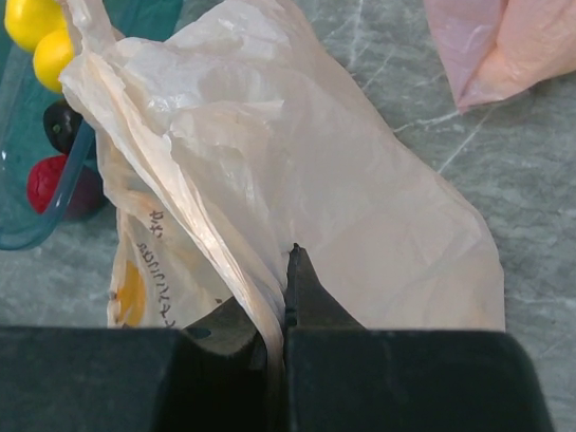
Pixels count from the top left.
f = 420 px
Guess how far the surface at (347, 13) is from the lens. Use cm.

approximately 37.1 cm

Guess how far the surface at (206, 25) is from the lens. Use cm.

approximately 21.7 cm

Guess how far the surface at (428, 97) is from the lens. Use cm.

approximately 34.0 cm

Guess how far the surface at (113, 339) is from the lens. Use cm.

approximately 3.5 cm

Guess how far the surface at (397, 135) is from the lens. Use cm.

approximately 34.7 cm

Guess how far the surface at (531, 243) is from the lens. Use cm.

approximately 30.5 cm

